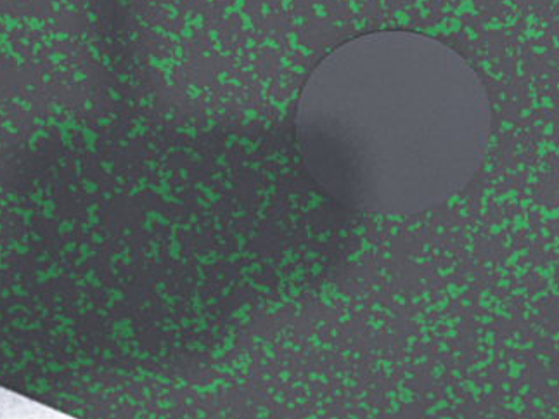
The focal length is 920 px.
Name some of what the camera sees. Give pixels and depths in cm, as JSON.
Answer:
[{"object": "coaster", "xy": [393, 122], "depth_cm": 39.9}]

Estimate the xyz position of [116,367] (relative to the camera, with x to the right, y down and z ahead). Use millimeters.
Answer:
(-81, 79, 471)

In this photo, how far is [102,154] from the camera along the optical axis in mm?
422

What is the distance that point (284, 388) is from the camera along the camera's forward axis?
0.468m

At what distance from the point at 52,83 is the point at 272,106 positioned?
0.096 metres

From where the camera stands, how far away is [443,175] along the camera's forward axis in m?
0.407

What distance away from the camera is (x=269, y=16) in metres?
0.389

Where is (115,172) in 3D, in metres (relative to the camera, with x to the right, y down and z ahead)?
(-0.074, -0.017, 0.425)

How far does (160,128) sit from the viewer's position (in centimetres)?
41.5

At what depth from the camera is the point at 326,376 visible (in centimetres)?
46.3

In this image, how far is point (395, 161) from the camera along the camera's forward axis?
407mm

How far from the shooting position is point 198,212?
0.430 m
